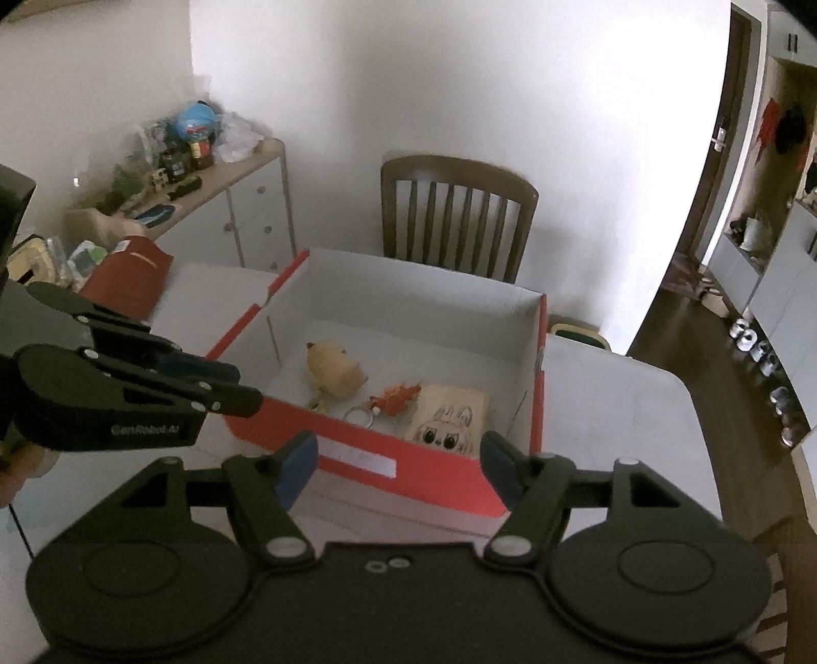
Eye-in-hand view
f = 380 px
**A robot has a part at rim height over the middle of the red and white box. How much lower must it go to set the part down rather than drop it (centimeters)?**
10.2 cm

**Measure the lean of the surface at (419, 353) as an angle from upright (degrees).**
89 degrees

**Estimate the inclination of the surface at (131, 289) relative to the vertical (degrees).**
54 degrees

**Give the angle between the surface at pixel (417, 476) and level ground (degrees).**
87 degrees

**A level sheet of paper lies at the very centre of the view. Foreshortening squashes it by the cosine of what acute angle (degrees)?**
48 degrees

